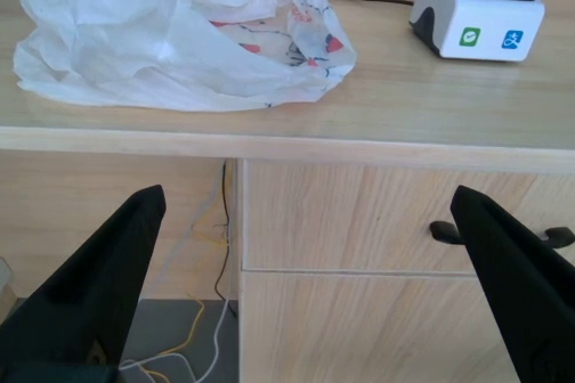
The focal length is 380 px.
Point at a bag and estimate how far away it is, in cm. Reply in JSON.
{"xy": [176, 55], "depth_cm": 25.8}
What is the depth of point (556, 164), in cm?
26.8
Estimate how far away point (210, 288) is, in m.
1.204
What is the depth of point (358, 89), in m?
0.322
